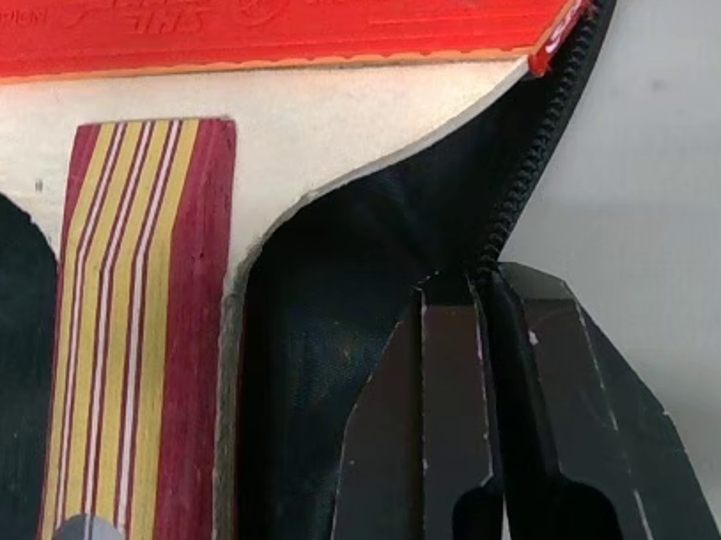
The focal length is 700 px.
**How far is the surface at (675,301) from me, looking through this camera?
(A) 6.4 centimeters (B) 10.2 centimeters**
B

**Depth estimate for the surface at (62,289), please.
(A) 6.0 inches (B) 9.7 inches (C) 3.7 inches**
C

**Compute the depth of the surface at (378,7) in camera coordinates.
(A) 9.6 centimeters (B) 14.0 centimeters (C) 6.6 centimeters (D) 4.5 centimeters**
A

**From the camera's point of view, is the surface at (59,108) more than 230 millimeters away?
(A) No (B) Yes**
A

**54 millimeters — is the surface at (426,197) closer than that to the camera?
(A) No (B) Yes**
A

